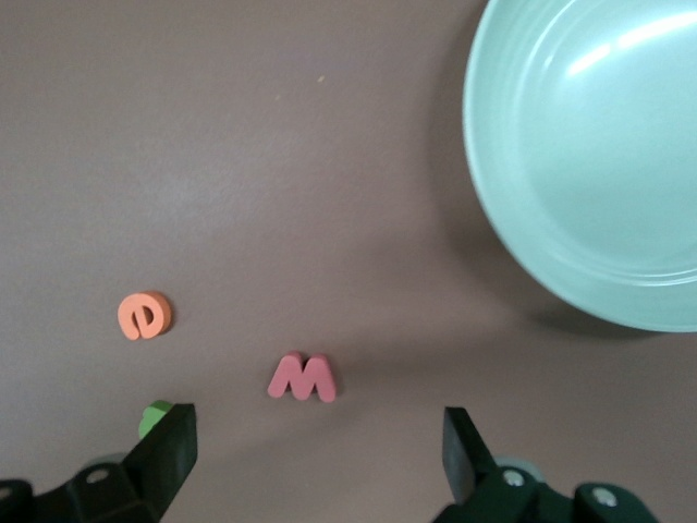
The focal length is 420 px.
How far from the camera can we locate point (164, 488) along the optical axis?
0.406 feet

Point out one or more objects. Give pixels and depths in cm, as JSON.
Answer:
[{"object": "green plate", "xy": [599, 162], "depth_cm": 20.0}]

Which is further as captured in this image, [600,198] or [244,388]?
[244,388]

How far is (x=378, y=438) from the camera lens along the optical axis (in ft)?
0.757

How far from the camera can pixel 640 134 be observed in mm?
197

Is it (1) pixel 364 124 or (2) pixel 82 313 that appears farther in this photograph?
(2) pixel 82 313

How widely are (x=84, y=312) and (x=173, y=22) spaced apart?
0.161 meters

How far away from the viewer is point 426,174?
0.210m

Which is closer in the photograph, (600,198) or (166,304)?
(600,198)

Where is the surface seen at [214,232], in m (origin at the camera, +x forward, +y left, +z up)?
(0.222, 0.072, 0.016)

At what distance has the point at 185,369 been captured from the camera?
23.3cm

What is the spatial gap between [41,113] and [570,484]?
0.345 meters

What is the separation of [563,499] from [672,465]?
0.174 metres

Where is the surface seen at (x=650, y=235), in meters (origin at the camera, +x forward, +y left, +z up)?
(0.202, -0.145, 0.013)

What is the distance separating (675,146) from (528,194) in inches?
2.85

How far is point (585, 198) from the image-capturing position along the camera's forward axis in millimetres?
201

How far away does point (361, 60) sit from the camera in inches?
8.10

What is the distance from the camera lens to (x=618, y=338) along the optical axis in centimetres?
21.5
